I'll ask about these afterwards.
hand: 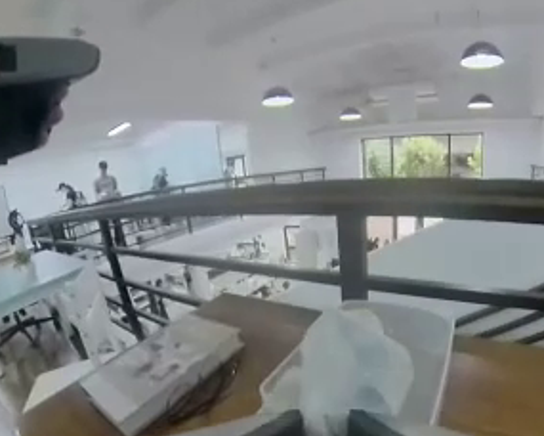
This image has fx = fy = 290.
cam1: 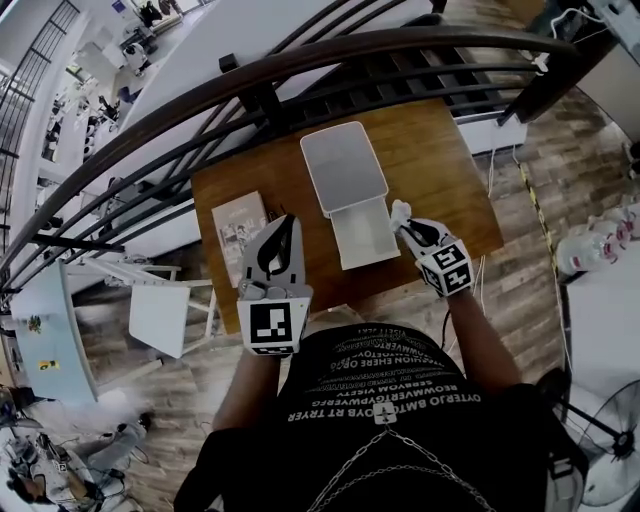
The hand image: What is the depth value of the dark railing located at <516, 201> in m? 0.39
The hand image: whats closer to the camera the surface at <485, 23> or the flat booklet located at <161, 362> flat booklet located at <161, 362>
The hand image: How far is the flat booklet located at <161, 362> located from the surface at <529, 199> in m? 0.71
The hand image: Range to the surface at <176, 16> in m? 4.37
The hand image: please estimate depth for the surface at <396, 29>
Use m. 4.56
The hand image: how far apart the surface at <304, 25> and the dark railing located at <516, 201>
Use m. 5.50
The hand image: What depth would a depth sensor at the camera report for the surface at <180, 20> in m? 4.48
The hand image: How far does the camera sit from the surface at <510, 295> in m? 0.44
